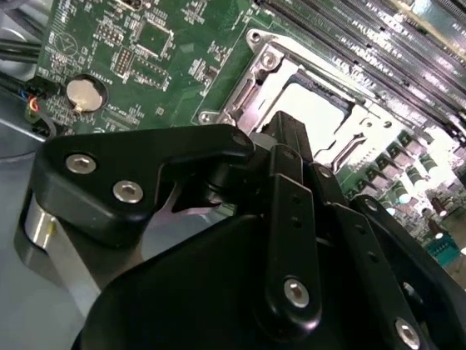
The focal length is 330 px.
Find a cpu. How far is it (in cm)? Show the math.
Position in the image: (319, 105)
Opposite edges: (277, 101), (335, 136)
Span in the image = √((335 − 277)² + (136 − 101)²) = 68 px
Real span ≈ 4.1 cm
Distance from the camera = focal length × real span / span in the image = 330 × 4.1 / 68 = 19.9 cm
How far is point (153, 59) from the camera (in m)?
0.18
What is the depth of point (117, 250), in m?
0.07
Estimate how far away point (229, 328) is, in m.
0.06
